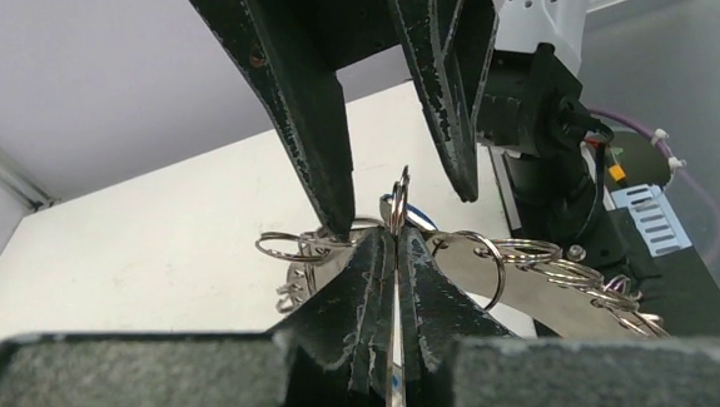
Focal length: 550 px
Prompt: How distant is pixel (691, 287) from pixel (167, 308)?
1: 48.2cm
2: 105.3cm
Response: 1

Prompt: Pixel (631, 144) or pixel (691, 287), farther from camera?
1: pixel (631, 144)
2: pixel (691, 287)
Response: 1

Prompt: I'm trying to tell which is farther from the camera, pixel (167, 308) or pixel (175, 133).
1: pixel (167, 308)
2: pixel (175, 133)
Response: 2

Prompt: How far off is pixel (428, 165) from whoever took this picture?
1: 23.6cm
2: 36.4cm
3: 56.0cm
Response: 3

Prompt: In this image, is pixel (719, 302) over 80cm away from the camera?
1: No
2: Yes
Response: 1

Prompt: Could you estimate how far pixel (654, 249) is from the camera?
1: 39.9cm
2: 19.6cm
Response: 1

